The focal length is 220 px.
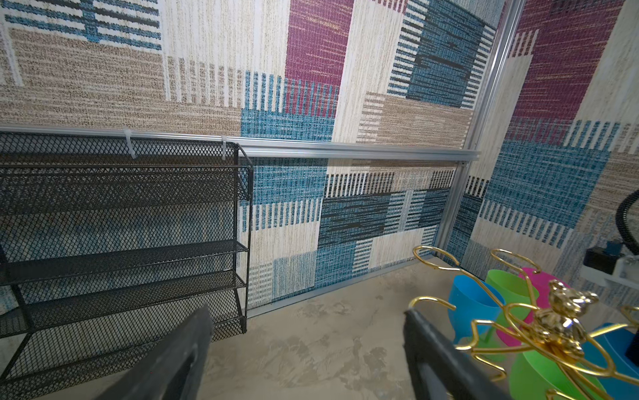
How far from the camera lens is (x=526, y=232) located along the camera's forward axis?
675mm

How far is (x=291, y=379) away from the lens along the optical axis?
0.418 m

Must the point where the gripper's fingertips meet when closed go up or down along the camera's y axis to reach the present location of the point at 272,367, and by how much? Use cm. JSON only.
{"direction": "down", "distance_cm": 26.4}

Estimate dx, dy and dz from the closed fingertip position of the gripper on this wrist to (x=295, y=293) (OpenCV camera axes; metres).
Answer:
(-0.031, 0.216, 0.542)

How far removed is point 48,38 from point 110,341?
467 mm

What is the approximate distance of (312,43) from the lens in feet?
1.424

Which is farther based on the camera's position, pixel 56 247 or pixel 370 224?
pixel 370 224

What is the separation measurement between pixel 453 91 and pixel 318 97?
46.6 centimetres

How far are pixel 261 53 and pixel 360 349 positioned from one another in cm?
59.1

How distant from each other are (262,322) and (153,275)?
0.824 feet

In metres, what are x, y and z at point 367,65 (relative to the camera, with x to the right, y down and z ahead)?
(0.139, -0.271, 0.507)

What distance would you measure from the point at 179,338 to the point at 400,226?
0.795 metres

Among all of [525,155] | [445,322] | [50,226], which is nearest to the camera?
[50,226]

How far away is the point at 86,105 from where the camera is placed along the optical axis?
0.324 meters

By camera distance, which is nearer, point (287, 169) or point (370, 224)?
point (287, 169)

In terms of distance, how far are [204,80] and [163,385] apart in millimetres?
413

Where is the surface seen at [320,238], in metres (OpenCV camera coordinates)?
(0.037, 0.116, 0.623)

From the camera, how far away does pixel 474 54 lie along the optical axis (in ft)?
2.164

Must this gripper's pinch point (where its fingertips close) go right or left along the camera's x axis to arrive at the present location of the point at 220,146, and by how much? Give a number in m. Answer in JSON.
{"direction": "left", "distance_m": 0.146}

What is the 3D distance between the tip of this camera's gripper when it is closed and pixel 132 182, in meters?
0.374

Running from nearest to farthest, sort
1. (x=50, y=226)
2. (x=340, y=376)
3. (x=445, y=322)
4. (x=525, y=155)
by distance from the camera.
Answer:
1. (x=50, y=226)
2. (x=340, y=376)
3. (x=445, y=322)
4. (x=525, y=155)

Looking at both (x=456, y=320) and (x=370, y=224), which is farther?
(x=370, y=224)

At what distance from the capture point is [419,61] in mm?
572

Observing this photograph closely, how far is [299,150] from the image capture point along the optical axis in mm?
457

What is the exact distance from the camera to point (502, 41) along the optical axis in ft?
2.221

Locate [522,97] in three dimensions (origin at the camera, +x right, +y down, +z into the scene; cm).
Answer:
(63.8, -26.5, 66.0)

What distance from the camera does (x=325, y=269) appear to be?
2.188 feet
